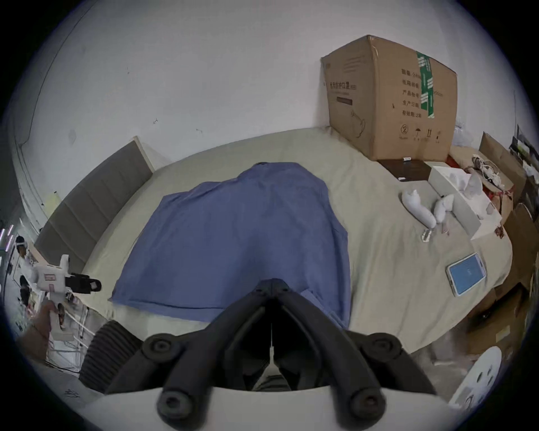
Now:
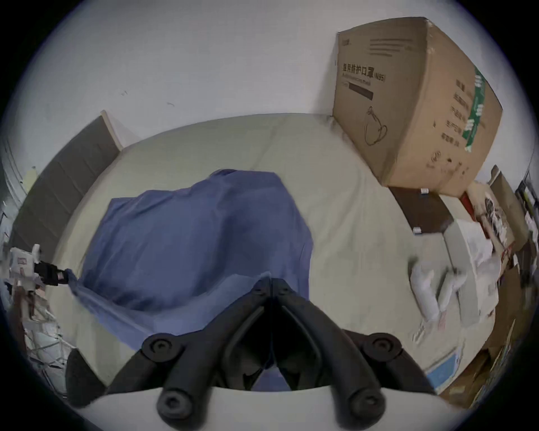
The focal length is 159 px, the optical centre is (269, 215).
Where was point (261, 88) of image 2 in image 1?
[272, 112]
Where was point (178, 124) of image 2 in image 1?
[206, 146]
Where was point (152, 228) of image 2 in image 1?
[210, 203]
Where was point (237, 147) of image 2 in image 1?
[264, 153]
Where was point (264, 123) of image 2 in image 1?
[279, 138]
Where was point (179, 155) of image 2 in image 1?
[218, 164]
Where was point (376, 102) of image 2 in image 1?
[355, 105]
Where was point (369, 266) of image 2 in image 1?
[368, 198]
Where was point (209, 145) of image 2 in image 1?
[241, 155]
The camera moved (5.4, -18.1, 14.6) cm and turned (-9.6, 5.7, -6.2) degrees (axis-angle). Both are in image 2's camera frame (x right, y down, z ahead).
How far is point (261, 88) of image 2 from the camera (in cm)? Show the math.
In image 1: (272, 112)
Lens distortion: too large to triangulate
Estimated depth: about 65.1 cm
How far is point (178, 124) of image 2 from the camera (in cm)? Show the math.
In image 1: (206, 146)
Lens distortion: too large to triangulate
Estimated depth: about 77.5 cm
